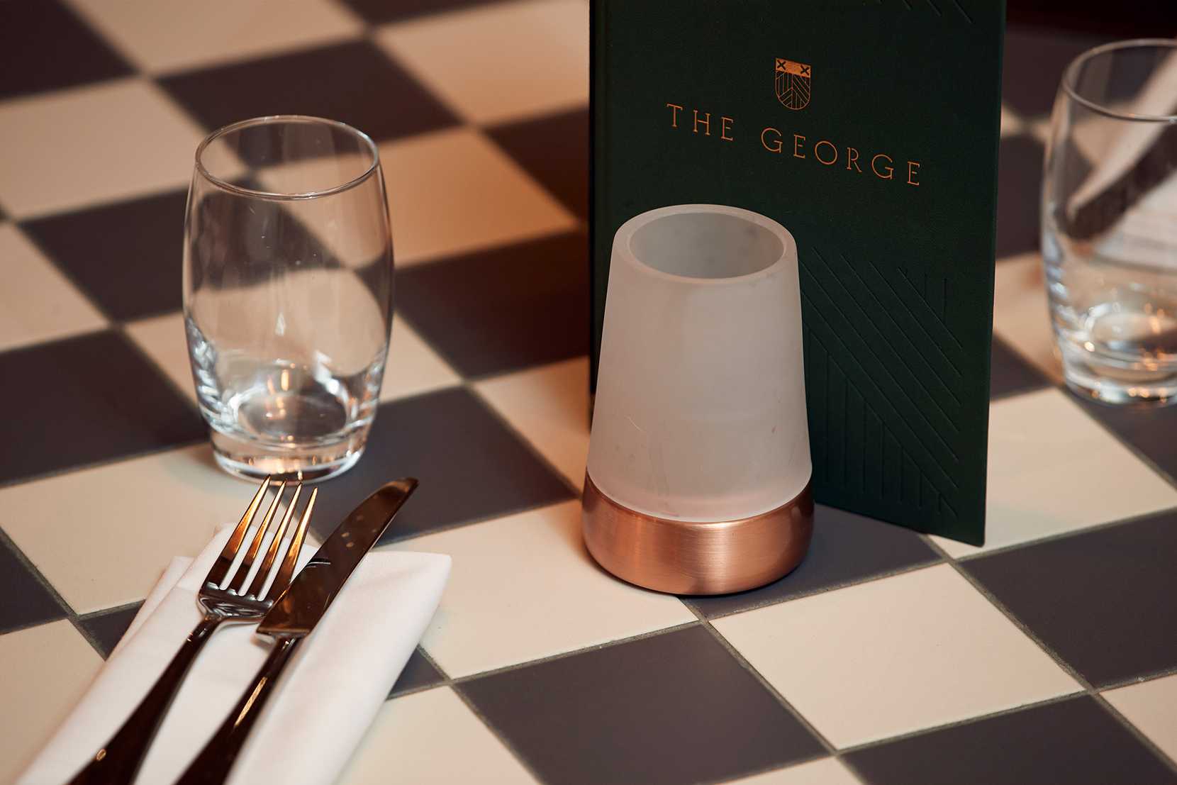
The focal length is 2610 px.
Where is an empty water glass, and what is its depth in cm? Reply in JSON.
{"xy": [286, 292], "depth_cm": 93.9}
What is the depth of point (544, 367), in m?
1.034
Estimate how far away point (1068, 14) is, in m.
1.280
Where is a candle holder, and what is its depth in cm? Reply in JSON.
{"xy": [699, 406], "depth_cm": 85.9}
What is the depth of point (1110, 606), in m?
0.893
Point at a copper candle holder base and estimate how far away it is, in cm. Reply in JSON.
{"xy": [695, 545], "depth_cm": 88.4}
